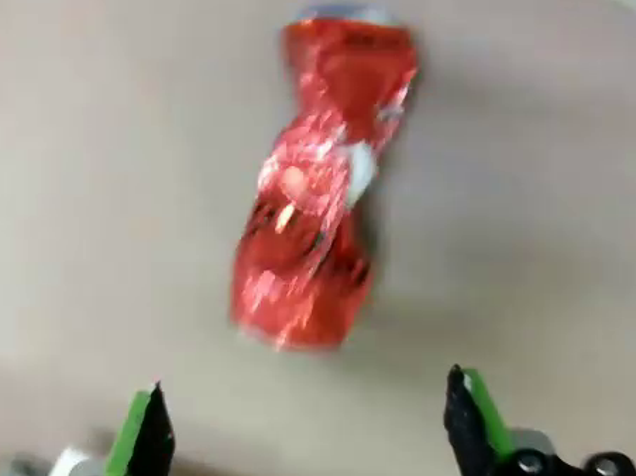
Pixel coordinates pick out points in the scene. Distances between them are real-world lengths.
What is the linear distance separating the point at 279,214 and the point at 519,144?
0.103 m

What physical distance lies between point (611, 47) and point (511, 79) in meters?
0.047

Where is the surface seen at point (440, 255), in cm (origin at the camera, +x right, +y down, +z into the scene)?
(5.2, 0.7, 21.2)

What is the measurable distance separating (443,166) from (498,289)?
5.5 centimetres

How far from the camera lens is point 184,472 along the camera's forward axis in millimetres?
273

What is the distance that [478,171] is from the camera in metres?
0.204

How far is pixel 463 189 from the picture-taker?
0.207m

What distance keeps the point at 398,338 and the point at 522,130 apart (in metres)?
0.103

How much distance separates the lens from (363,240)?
8.85 inches

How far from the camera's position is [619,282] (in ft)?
0.598

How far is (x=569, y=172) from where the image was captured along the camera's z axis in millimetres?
191

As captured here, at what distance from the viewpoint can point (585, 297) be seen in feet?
0.617

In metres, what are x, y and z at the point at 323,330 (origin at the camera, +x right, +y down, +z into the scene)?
(0.003, 0.038, 0.210)

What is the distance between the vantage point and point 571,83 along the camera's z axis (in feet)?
0.619

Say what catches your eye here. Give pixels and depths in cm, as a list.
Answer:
- red can [316, 193]: 20.4 cm
